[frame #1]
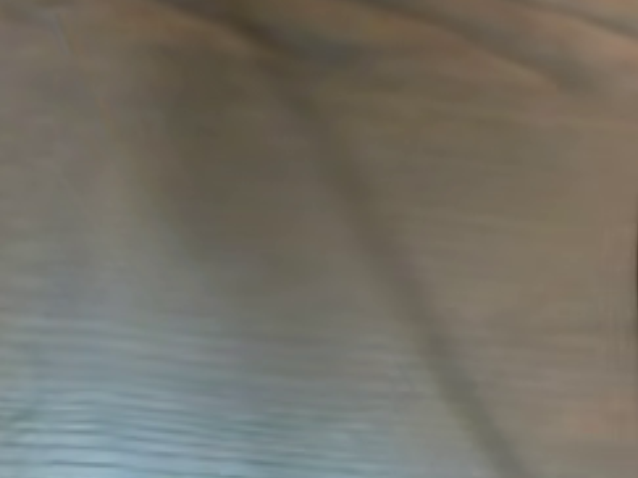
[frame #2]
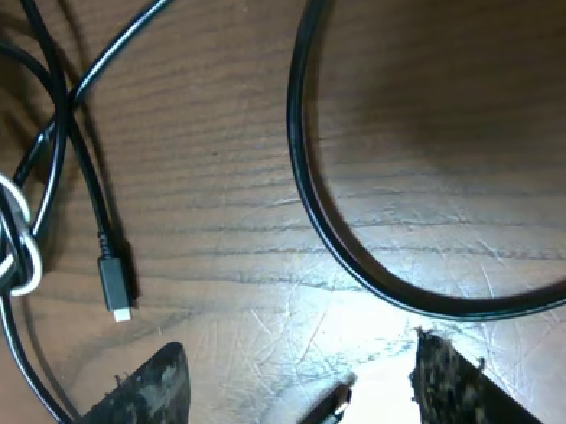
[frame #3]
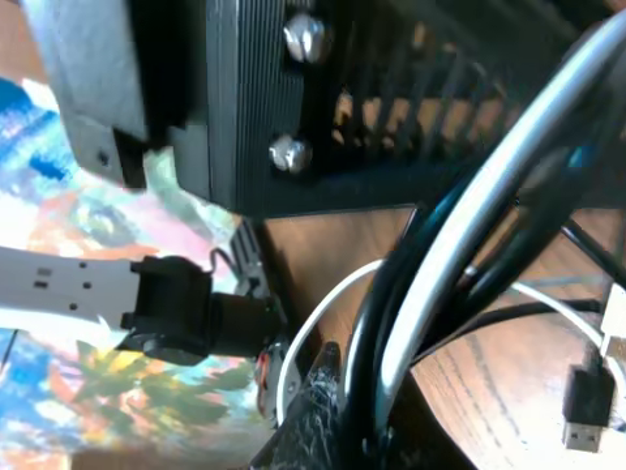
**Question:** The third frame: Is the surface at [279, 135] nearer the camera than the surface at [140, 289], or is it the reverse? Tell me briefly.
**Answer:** It looks like the surface at [279, 135] is nearer.

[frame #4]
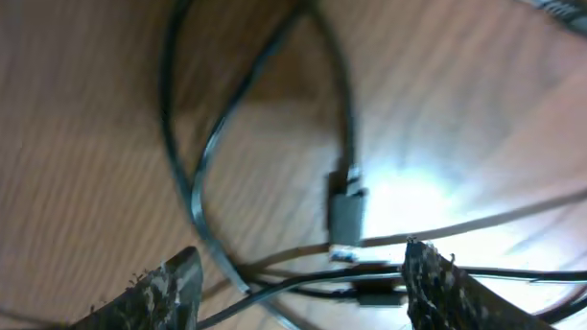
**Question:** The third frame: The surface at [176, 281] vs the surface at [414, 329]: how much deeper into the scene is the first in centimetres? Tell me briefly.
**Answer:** Around 33.6 cm, I think.

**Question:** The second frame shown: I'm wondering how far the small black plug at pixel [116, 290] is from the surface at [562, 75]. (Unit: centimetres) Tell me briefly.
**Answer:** About 16.4 cm.

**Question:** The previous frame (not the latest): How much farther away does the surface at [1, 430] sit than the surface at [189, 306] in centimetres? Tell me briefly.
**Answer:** The surface at [1, 430] is farther by 85.0 cm.

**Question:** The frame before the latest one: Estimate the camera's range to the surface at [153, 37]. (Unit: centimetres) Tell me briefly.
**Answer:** Estimated at 6.2 cm.

